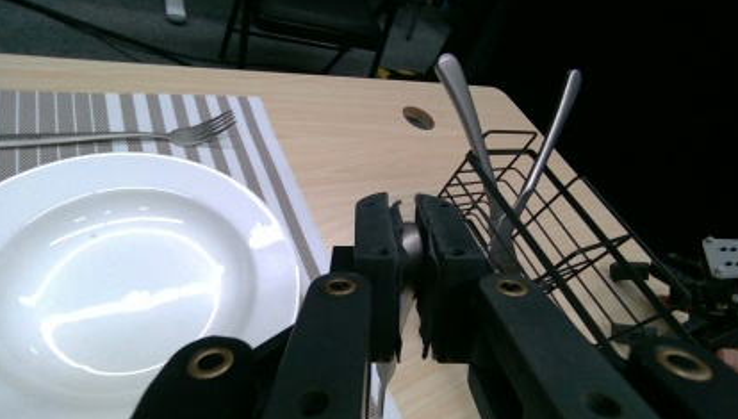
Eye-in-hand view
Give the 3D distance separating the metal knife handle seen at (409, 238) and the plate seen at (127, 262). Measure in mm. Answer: 255 millimetres
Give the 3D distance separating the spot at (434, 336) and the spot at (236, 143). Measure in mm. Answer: 352 millimetres
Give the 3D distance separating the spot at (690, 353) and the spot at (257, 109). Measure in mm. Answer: 434 millimetres
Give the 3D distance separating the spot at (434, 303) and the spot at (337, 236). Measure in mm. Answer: 283 millimetres
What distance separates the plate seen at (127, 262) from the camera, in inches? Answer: 10.8 inches
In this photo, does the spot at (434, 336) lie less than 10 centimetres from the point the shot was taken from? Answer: yes
